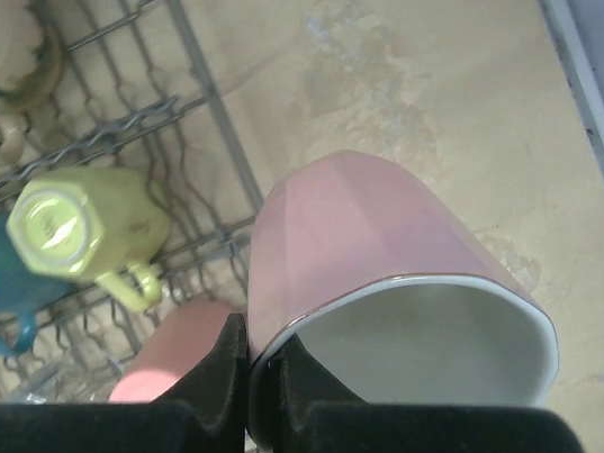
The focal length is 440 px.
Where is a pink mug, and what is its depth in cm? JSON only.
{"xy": [364, 269], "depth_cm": 10.7}
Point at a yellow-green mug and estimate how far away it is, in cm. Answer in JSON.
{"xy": [84, 224], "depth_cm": 26.6}
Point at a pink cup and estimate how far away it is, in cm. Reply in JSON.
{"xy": [187, 334], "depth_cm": 30.9}
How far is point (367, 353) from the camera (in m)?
0.166
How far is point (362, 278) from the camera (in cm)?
10.5
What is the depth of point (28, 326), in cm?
37.1
